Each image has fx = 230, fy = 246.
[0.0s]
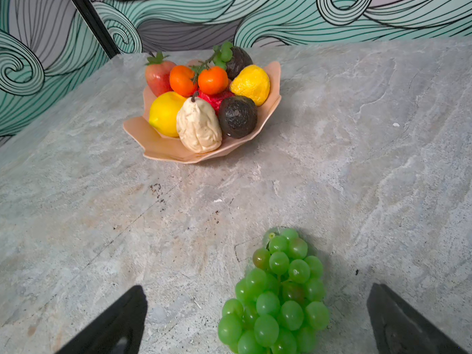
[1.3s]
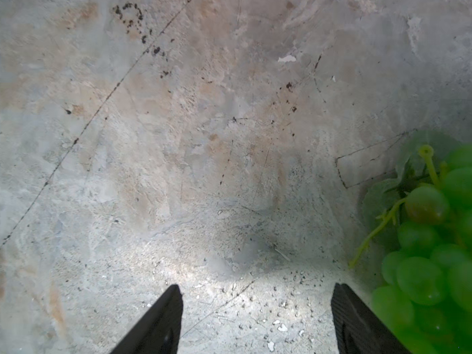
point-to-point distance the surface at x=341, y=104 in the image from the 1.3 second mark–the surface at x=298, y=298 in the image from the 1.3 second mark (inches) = 4.6
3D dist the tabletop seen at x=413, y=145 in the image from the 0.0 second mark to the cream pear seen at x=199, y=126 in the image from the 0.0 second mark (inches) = 11.2
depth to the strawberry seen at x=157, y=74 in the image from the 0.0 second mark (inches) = 14.7
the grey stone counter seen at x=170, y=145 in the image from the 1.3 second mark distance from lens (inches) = 5.9
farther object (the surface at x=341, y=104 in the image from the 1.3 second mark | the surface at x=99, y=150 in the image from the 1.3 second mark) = surface at x=99, y=150 in the image from the 1.3 second mark
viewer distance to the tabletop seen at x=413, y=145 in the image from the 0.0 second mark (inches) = 10.9
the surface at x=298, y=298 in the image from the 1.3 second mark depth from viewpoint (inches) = 5.5
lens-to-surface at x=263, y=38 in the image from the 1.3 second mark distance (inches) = 5.6
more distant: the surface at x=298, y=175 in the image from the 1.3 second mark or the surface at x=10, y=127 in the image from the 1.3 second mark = surface at x=10, y=127 in the image from the 1.3 second mark
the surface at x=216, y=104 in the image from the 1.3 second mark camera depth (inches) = 5.7
